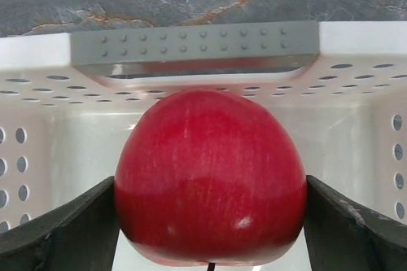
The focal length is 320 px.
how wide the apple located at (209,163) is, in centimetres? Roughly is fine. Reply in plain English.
The physical width of the apple located at (209,163) comes out to 7 centimeters.
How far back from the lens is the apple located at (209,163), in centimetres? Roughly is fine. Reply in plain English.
The depth at the apple located at (209,163) is 10 centimeters.
